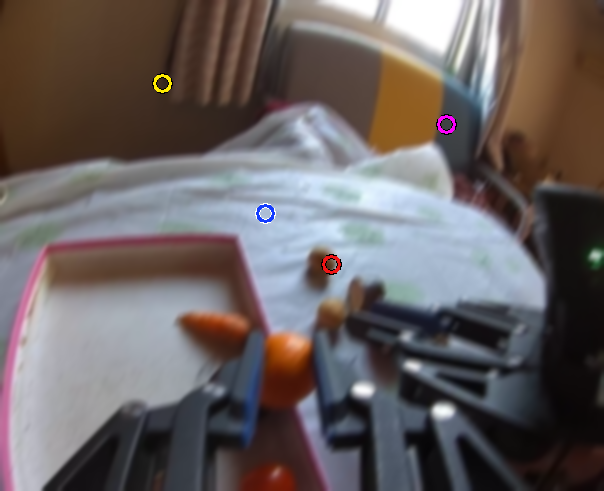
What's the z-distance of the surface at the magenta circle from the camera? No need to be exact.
Around 112cm.
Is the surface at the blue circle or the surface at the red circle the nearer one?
The surface at the red circle.
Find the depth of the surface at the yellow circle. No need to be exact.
Around 86cm.
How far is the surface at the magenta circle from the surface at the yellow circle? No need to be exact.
Around 131cm.
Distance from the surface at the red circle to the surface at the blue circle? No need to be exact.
Around 11cm.
